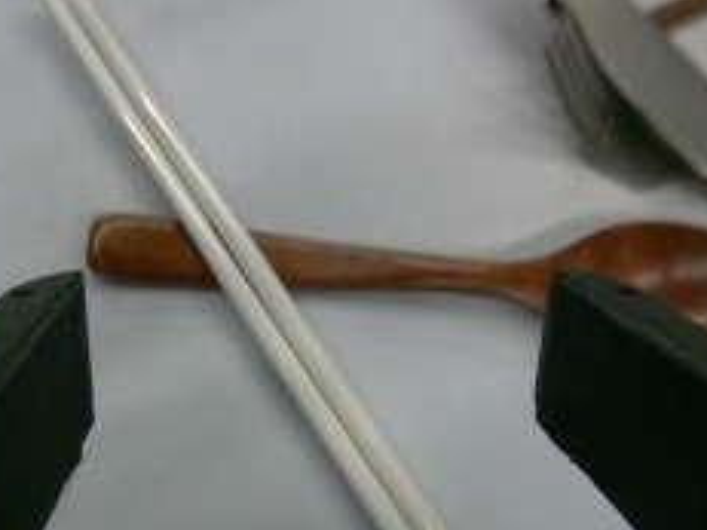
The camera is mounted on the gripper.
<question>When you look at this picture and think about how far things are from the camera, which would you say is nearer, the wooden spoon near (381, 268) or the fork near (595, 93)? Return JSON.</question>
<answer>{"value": "wooden spoon"}</answer>
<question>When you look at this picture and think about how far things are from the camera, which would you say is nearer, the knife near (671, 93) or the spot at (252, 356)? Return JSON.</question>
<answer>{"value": "spot at (252, 356)"}</answer>
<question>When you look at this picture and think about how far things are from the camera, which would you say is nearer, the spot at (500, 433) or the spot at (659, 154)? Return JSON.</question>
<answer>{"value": "spot at (500, 433)"}</answer>
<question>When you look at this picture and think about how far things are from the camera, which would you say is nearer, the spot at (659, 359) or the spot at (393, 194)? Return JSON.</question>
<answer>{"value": "spot at (659, 359)"}</answer>
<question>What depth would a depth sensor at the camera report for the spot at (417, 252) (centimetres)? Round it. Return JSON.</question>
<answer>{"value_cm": 18}</answer>
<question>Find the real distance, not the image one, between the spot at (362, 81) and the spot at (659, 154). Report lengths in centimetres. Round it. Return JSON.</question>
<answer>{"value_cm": 9}</answer>
